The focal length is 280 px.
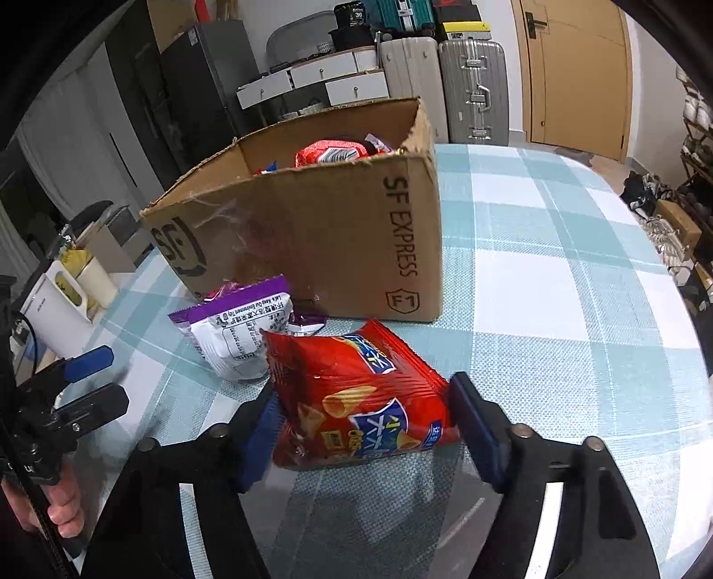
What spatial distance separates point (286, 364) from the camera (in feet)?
0.282

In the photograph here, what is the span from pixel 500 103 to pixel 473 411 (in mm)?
1568

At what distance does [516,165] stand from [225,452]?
1.249 ft

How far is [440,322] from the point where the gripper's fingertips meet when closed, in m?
0.055

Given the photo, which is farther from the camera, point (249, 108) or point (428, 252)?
point (249, 108)

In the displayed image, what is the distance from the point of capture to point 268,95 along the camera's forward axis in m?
1.189

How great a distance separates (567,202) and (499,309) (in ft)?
0.563

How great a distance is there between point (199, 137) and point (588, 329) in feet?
7.798

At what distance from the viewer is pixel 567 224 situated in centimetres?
18.7

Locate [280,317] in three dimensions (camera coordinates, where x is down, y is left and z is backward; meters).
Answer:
(0.004, 0.040, -0.118)

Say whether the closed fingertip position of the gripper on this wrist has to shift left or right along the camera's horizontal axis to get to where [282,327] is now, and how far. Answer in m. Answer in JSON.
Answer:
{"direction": "left", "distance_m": 0.042}

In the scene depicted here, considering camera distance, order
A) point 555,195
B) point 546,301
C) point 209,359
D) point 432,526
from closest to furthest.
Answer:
point 432,526 < point 209,359 < point 546,301 < point 555,195

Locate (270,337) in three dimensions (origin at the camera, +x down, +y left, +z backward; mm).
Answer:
(9, 33, -86)

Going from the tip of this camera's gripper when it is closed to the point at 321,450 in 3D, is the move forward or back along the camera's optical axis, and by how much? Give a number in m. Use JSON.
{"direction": "back", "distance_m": 0.038}

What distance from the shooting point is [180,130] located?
4.797 feet

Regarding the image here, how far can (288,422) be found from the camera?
0.095 metres

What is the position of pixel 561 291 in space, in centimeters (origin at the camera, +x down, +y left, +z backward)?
(-1.1, -12.5, -14.7)

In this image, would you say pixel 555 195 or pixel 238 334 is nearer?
pixel 238 334

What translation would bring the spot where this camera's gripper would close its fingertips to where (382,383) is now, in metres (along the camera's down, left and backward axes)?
(-0.011, -0.003, 0.038)

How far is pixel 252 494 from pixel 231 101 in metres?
2.068

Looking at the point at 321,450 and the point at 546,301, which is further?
the point at 546,301

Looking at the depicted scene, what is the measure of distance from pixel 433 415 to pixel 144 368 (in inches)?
9.68

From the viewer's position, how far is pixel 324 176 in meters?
0.092

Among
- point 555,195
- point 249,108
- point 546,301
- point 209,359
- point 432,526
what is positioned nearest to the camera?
point 432,526

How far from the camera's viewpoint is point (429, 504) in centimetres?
9.4

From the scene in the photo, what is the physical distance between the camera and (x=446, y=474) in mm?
101

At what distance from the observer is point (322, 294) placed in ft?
0.487
